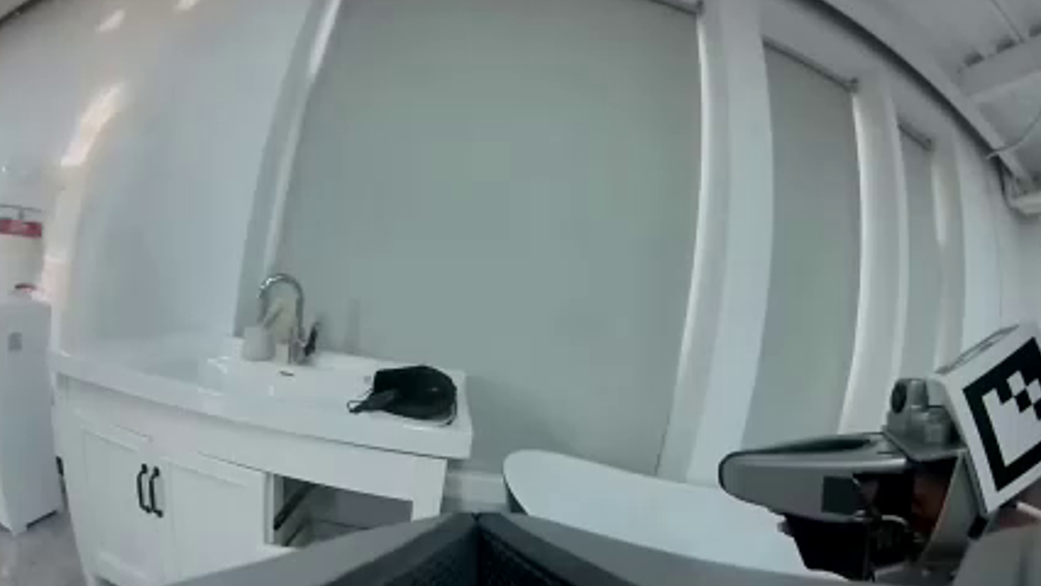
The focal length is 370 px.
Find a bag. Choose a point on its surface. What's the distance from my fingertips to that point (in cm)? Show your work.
Where the fingertips would meet: pixel (497, 503), depth ≈ 11.0 cm
Bag: pixel (404, 391), depth ≈ 83.2 cm
Forward = object depth - fingertip depth = 83.2 - 11.0 = 72.2 cm
Right of the fingertips ≈ -16.3 cm
Down from the fingertips ≈ 8.0 cm
Distance = sqrt(forward^2 + right^2 + down^2) = sqrt(72.2^2 + (-16.3)^2 + 8.0^2) = 74.4 cm
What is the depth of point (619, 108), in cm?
126.5
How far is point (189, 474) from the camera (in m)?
0.62
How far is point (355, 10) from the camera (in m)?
1.23
